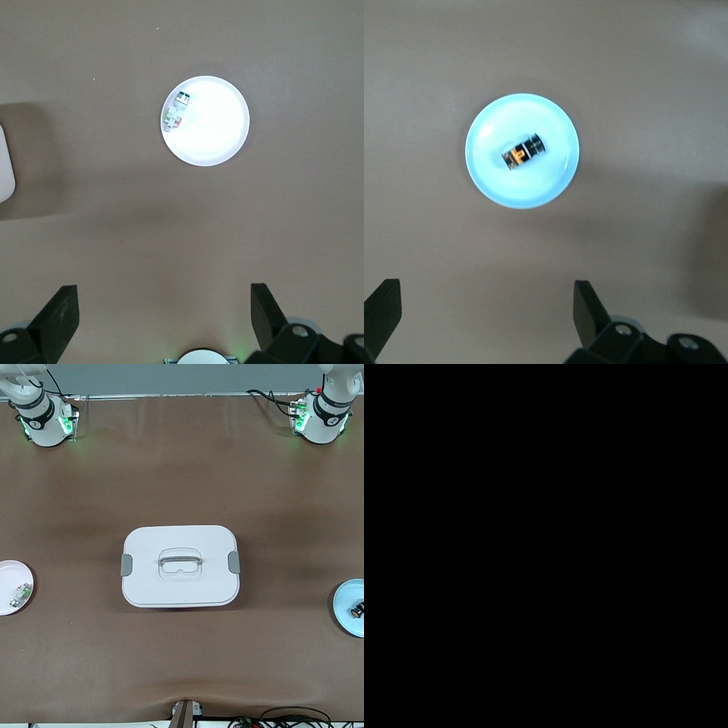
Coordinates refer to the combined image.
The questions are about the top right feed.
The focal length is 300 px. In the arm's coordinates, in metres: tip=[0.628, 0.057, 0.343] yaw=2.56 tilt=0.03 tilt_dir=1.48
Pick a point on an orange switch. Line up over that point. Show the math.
Orange switch: at (523, 151)
Spot straight below the gripper: (497, 200)
Offset right in the picture ~ 0.043 m
Offset up in the picture ~ 0.080 m
Picture right, in the arm's axes = (cos(yaw), sin(yaw)) = (cos(2.56), sin(2.56)) = (-0.836, 0.549)
Picture up, in the arm's axes = (-sin(yaw), cos(yaw)) = (-0.549, -0.836)
Move = offset right * picture right + offset up * picture up = 0.043 * (-0.836, 0.549) + 0.080 * (-0.549, -0.836) = (-0.080, -0.043) m
Target = tip + move = (0.628, 0.057) + (-0.080, -0.043) = (0.548, 0.014) m
Length of the move = sqrt((-0.080)**2 + (-0.043)**2) = 0.091 m
Lined up to begin with (within 0.02 m)? 0.091 >= 0.02, so no
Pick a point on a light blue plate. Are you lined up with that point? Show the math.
Light blue plate: at (488, 170)
Spot straight below the gripper: (497, 200)
Offset right in the picture ~ -0.015 m
Offset up in the picture ~ 0.050 m
Picture right, in the arm's axes = (cos(yaw), sin(yaw)) = (cos(2.56), sin(2.56)) = (-0.836, 0.549)
Picture up, in the arm's axes = (-sin(yaw), cos(yaw)) = (-0.549, -0.836)
Move = offset right * picture right + offset up * picture up = -0.015 * (-0.836, 0.549) + 0.050 * (-0.549, -0.836) = (-0.015, -0.050) m
Target = tip + move = (0.628, 0.057) + (-0.015, -0.050) = (0.613, 0.007) m
Length of the move = sqrt((-0.015)**2 + (-0.050)**2) = 0.052 m
Lined up (within 0.02 m)? 0.052 >= 0.02, so no
